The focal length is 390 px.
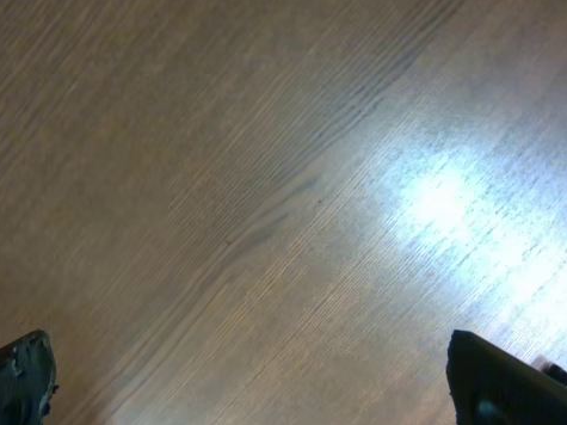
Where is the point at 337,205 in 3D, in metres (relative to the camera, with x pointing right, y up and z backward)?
(0.040, 0.005, -0.307)

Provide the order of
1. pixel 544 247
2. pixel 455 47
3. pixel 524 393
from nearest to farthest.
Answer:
pixel 524 393 < pixel 455 47 < pixel 544 247

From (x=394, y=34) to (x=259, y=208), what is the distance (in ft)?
0.522

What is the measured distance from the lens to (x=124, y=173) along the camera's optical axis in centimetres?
25.7

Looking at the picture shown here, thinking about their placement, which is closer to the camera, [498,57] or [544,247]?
[498,57]

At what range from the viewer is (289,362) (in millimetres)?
328

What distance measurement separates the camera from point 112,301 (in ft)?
0.901

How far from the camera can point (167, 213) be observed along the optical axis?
27.1cm

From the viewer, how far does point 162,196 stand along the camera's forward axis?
0.877 feet

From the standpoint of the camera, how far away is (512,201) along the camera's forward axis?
1.149ft

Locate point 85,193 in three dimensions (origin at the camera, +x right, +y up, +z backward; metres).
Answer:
(-0.136, 0.013, -0.252)

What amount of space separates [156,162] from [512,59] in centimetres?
28.4

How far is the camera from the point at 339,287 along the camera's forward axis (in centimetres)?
32.4

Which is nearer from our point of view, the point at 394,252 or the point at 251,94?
the point at 251,94

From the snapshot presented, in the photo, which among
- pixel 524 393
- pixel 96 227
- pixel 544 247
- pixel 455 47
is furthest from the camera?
pixel 544 247

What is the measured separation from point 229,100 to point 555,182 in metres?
0.290

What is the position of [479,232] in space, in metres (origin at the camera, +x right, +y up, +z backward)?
(0.165, -0.017, -0.349)

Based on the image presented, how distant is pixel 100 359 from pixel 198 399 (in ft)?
0.284

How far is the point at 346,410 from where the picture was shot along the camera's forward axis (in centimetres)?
35.7

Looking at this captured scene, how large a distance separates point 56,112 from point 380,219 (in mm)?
249

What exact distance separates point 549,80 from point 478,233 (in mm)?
133

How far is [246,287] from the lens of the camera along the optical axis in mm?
301

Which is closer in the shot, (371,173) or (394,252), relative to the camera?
(371,173)
